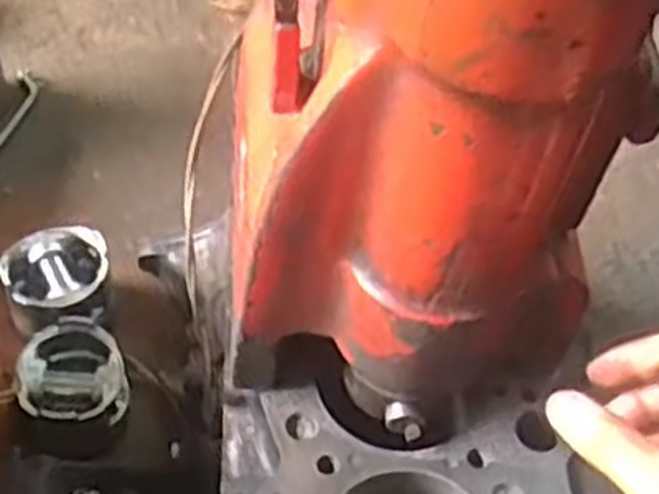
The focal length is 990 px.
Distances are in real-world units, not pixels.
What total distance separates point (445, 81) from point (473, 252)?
9.5 cm

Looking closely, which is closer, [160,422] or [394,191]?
[394,191]

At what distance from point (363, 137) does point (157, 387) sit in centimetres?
52.9

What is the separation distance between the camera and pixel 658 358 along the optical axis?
1.333 feet

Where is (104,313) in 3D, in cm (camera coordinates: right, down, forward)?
(-19.8, 5.9, 85.3)

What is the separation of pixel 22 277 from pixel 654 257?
628mm

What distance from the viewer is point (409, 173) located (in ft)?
1.27

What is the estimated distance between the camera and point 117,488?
763 millimetres

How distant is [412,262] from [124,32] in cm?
82.3

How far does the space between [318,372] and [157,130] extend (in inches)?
22.37

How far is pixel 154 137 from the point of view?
106.6 cm

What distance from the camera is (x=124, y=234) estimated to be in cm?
98.1

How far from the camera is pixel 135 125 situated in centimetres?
107.3

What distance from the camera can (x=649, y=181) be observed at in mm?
1084

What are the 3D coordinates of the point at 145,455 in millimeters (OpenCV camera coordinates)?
(-160, 181, 842)

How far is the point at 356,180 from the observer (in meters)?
0.41

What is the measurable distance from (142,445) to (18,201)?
0.990 ft

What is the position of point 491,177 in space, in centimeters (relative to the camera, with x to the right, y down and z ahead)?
(6.0, -2.6, 37.4)

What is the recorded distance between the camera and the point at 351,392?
559 mm
